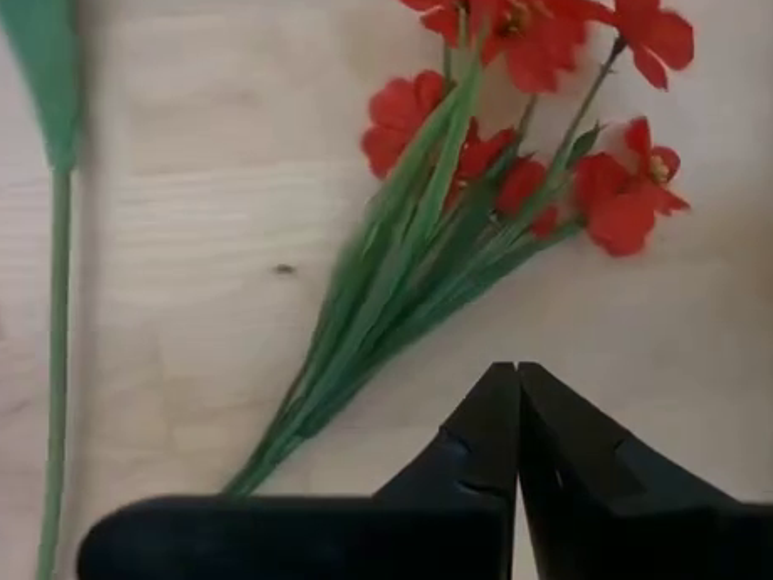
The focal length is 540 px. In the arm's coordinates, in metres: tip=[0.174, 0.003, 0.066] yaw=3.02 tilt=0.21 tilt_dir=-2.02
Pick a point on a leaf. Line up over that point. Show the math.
Leaf: pixel (49, 37)
Spot straight below the gripper: (483, 304)
Error right in the image ~ -0.125 m
Error up in the image ~ 0.080 m
Image right, in the arm's axes = (cos(yaw), sin(yaw)) = (cos(3.02), sin(3.02)) = (-0.993, 0.121)
Image up, in the arm's axes = (-sin(yaw), cos(yaw)) = (-0.121, -0.993)
Move = error right * image right + error up * image up = -0.125 * (-0.993, 0.121) + 0.080 * (-0.121, -0.993) = (0.114, -0.095) m
Goal = tip + move = (0.174, 0.003) + (0.114, -0.095) = (0.288, -0.092) m
Length of the move = sqrt(0.114**2 + (-0.095)**2) = 0.148 m
Lined up already (within 0.02 m)? 0.148 >= 0.02, so no
